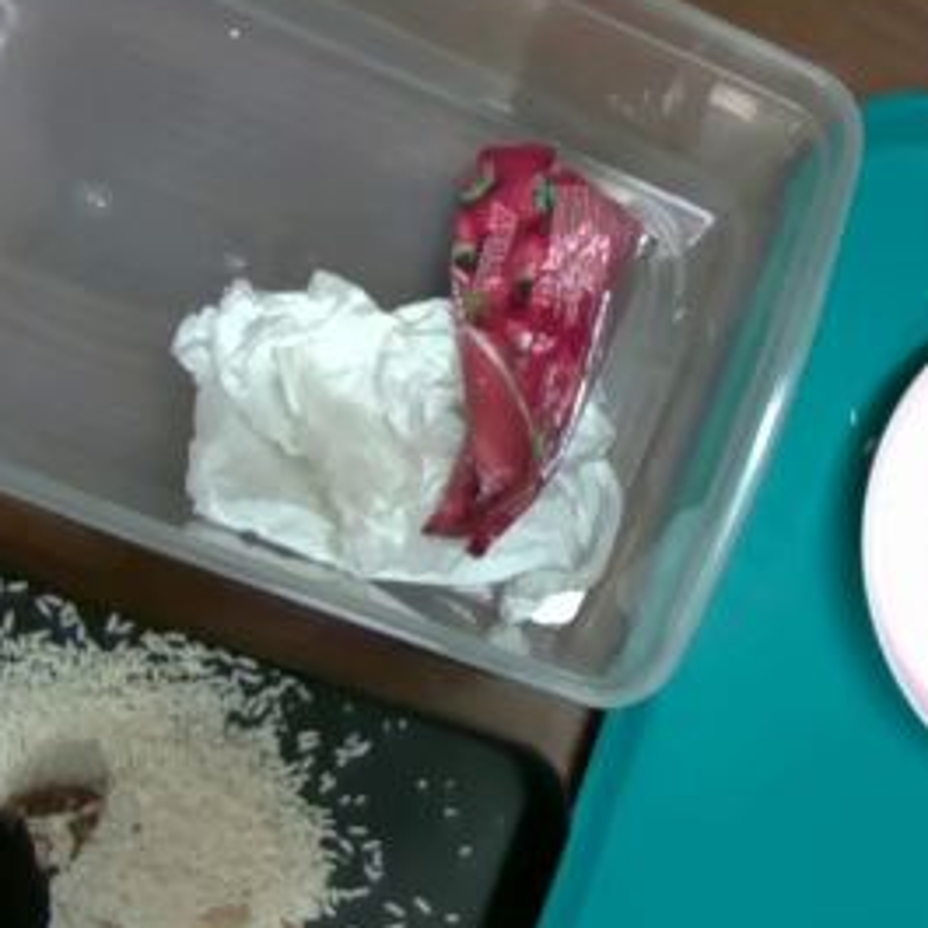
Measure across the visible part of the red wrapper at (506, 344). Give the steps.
Real size ≈ 12.2 cm
Opposite edges: (439, 535), (568, 172)
Apparent size = √((568 − 439)² + (535 − 172)²) = 385 px
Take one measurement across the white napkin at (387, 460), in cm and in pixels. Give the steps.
Real size ≈ 8.9 cm
Opposite edges: (353, 575), (436, 300)
Apparent size = √((436 − 353)² + (575 − 300)²) = 287 px
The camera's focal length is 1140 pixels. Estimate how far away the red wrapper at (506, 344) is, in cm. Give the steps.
Depth = focal length × real size / apparent size = 1140 × 12.2 / 385 = 36.1 cm
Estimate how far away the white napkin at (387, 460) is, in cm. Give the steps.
Depth = focal length × real size / apparent size = 1140 × 8.9 / 287 = 35.4 cm
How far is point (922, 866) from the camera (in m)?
0.405
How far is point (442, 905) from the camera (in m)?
0.381
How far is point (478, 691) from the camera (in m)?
0.389
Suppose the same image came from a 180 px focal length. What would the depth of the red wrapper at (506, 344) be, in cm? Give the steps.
Depth = focal length × real size / apparent size = 180 × 12.2 / 385 = 5.7 cm
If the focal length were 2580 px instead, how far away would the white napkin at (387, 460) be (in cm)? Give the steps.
Depth = focal length × real size / apparent size = 2580 × 8.9 / 287 = 80.0 cm
